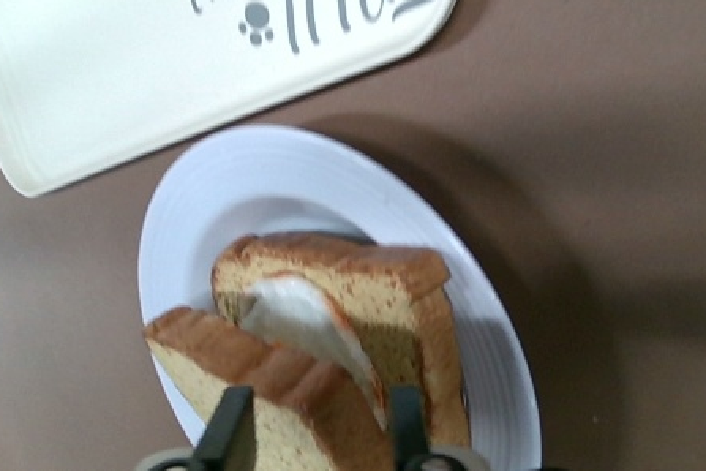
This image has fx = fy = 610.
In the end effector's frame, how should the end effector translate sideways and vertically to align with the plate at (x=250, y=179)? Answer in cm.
left: 3.5 cm, up: 5.4 cm
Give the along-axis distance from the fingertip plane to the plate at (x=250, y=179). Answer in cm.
~10.2 cm
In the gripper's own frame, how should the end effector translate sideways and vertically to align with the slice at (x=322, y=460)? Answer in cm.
left: 0.1 cm, down: 2.7 cm
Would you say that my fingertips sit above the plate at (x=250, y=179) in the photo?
no
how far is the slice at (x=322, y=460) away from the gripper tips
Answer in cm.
~3.6 cm
